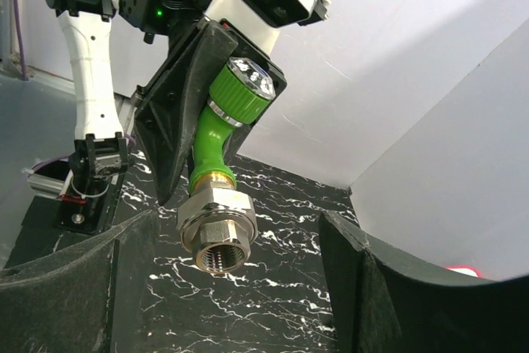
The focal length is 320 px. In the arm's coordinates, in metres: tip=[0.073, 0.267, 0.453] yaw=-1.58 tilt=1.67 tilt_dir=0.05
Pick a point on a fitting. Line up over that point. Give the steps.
Fitting: at (217, 226)
Spot straight below the gripper: (237, 217)
Gap right in the image ≈ -0.007 m
Gap up in the image ≈ -0.004 m
Image right, in the arm's axes = (cos(yaw), sin(yaw)) = (cos(-1.58), sin(-1.58)) = (-0.009, -1.000)
Image up, in the arm's axes = (-sin(yaw), cos(yaw)) = (1.000, -0.009)
Move = gap right × image right + gap up × image up = -0.007 × (-0.009, -1.000) + (-0.004) × (1.000, -0.009) = (-0.004, 0.007) m
New position = tip + move = (0.073, 0.267) + (-0.004, 0.007) = (0.069, 0.274) m
Distance to move = √((-0.004)² + 0.007²) = 0.008 m
Lined up before the move (within 0.02 m)? 0.008 < 0.02, so yes
